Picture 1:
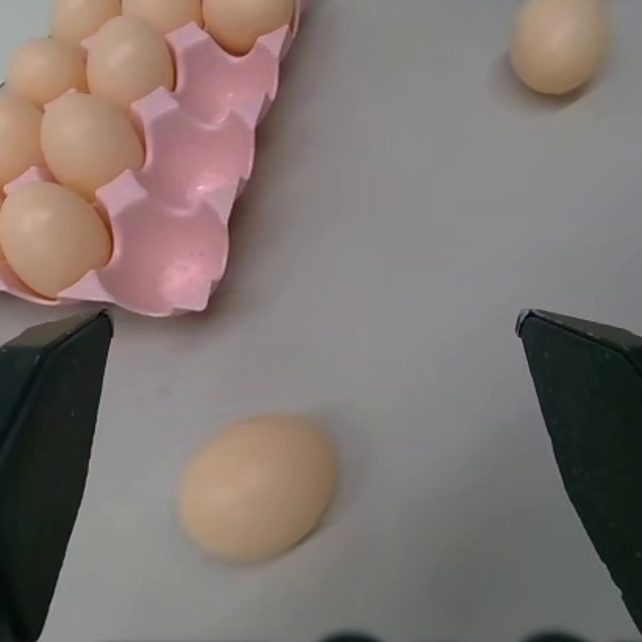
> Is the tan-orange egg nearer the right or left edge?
Left
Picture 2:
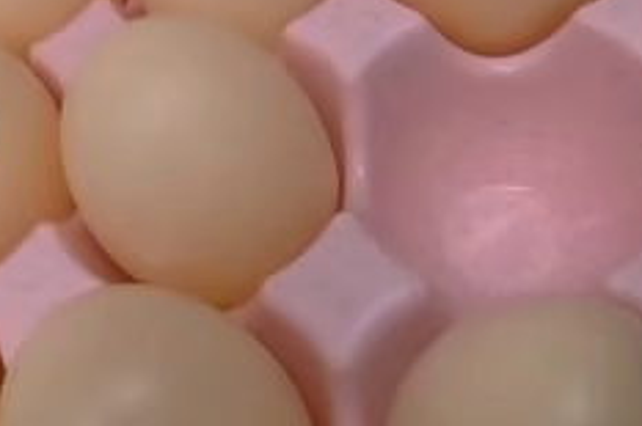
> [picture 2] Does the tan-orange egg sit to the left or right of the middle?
Left
